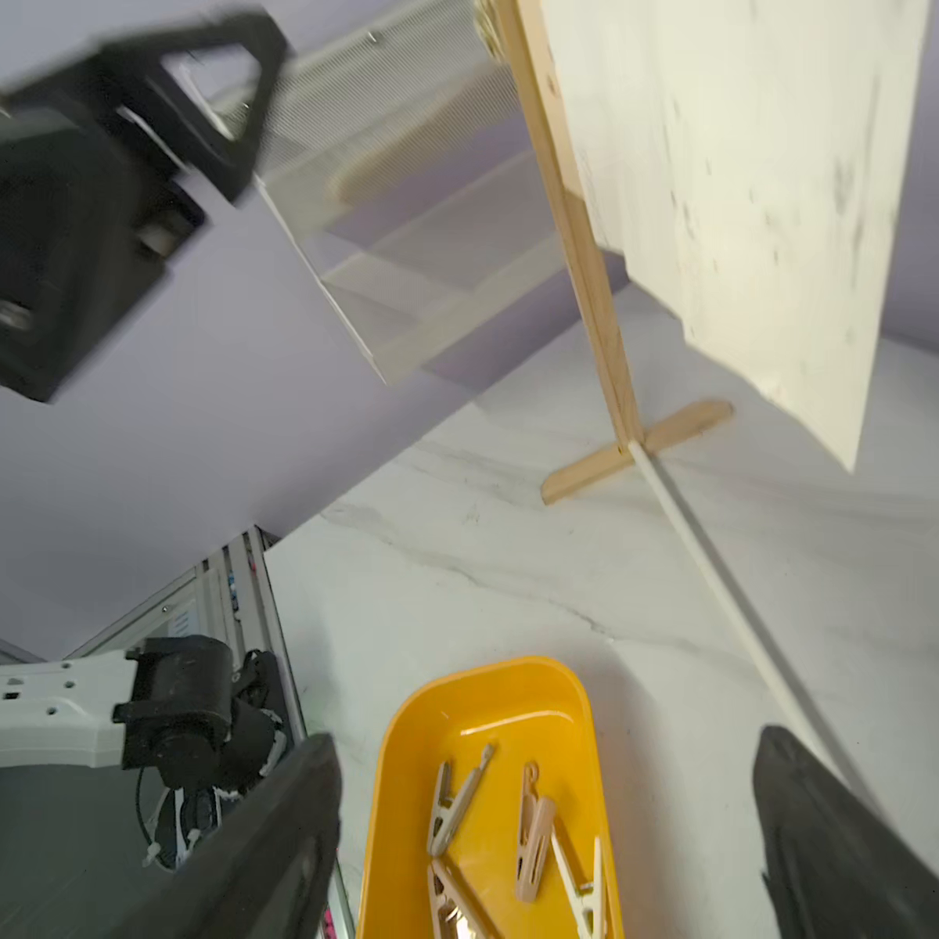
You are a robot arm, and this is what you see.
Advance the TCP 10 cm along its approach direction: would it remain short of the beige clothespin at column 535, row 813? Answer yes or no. yes
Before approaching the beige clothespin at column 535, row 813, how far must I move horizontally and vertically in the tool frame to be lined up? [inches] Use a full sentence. Aligning the claw with the beige clothespin at column 535, row 813 in the end effector's frame takes 0.2 in left and 11.2 in down.
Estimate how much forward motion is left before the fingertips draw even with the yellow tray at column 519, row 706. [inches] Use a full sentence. To be level with the yellow tray at column 519, row 706, the gripper must still advance 9.5 in.
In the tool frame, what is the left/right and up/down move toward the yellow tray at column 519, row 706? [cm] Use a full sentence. The in-plane displacement from the gripper axis to the yellow tray at column 519, row 706 amounts to 1.9 cm left and 27.6 cm down.
